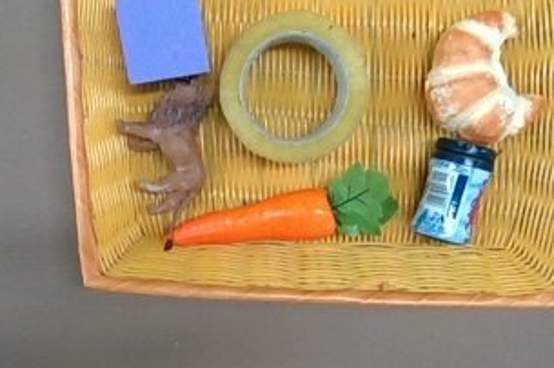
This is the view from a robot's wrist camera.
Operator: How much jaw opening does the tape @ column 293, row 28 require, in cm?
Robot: 11.3 cm, roughly.
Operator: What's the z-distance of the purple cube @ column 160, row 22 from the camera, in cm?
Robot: About 49.8 cm.
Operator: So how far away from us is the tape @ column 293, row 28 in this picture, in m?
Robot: Approximately 0.527 m.
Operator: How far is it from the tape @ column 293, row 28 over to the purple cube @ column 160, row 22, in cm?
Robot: 10.0 cm
